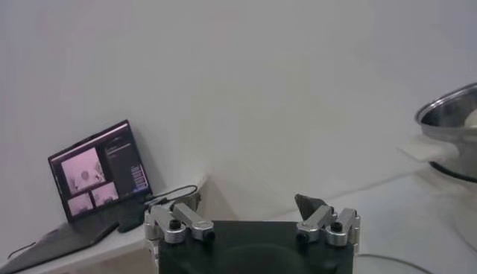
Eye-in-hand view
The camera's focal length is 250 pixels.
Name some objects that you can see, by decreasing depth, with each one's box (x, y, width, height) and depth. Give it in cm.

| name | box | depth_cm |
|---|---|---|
| black laptop | [0, 121, 151, 153] | 80.9 |
| metal pot | [415, 83, 62, 99] | 42.7 |

